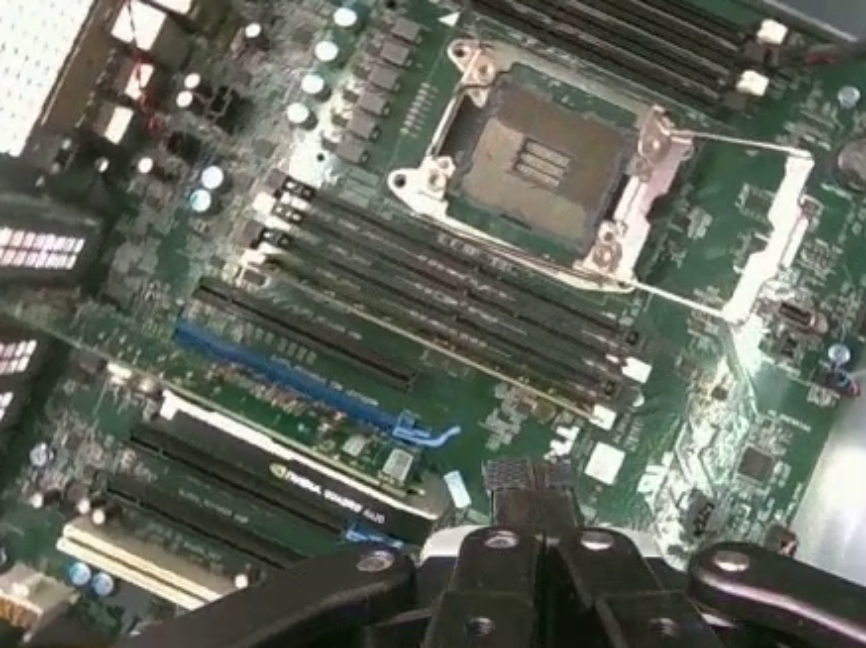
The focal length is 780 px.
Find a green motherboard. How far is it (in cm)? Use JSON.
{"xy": [524, 209], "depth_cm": 29.7}
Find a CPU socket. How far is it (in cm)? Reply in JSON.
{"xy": [545, 149], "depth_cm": 30.0}
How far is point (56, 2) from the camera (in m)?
0.247
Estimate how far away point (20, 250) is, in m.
0.250
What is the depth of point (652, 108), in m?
0.299
